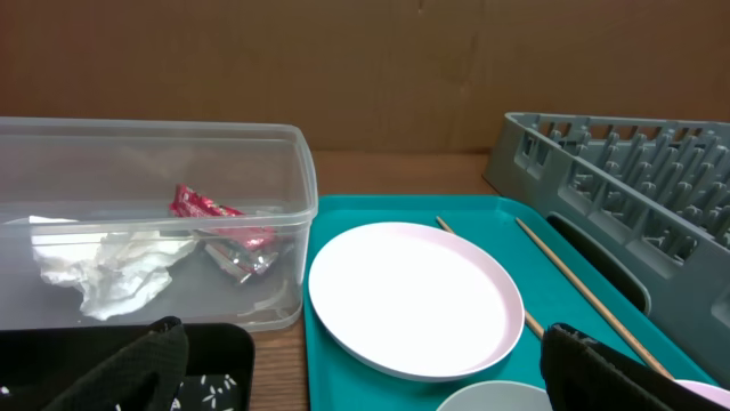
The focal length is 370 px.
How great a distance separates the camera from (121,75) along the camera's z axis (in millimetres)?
513

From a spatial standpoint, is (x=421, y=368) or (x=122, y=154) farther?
(x=122, y=154)

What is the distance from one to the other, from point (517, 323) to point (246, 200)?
0.31 m

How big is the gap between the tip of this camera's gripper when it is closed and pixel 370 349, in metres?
0.20

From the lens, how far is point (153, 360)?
8.0 cm

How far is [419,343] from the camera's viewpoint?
29.0 centimetres

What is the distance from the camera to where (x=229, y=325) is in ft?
0.78

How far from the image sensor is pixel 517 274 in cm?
38.4

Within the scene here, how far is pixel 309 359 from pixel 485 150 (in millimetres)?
535

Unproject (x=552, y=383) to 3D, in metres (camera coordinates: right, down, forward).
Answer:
(0.046, 0.043, 0.090)

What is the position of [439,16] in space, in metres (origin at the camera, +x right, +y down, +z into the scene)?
(0.108, -0.282, 0.546)

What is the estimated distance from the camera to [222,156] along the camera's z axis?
0.39m

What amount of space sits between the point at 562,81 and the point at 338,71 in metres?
0.39

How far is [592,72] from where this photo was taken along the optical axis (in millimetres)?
639

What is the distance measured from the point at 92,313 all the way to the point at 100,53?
40.8 centimetres

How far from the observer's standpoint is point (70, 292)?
0.783 feet

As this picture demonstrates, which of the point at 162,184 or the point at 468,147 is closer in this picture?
the point at 162,184

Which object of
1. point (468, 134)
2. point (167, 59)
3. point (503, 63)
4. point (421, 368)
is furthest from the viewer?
point (468, 134)

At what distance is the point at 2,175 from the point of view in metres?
0.35

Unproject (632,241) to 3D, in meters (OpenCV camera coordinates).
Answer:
(0.262, 0.034, 0.362)

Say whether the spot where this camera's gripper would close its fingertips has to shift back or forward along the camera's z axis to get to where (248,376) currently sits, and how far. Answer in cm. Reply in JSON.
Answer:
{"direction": "forward", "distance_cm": 13.9}

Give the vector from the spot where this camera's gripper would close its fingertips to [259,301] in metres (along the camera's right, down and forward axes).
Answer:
(-0.081, 0.039, 0.187)

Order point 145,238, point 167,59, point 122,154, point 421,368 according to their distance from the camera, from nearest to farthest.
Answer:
point 145,238 < point 421,368 < point 122,154 < point 167,59

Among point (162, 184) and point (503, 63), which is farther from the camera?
point (503, 63)

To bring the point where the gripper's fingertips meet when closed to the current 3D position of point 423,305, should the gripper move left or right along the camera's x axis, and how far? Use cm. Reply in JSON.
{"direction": "right", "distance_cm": 5.1}

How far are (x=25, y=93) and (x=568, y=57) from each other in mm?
821
